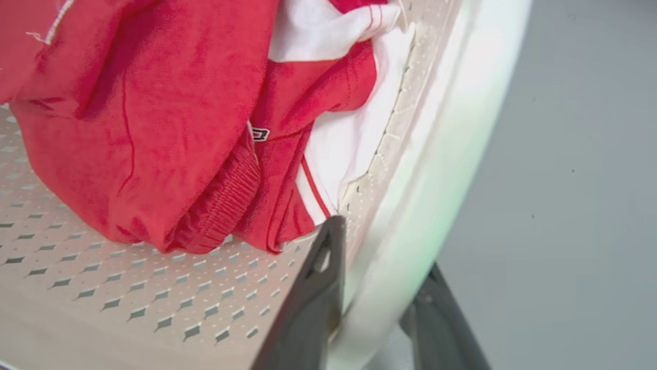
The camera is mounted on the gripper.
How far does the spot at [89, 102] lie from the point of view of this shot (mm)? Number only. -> 197
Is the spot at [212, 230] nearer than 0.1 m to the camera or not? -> No.
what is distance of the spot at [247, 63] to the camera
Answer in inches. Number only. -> 7.7
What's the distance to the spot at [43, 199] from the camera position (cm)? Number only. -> 21.0
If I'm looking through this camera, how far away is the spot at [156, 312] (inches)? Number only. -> 6.8
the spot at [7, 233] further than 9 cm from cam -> Yes.
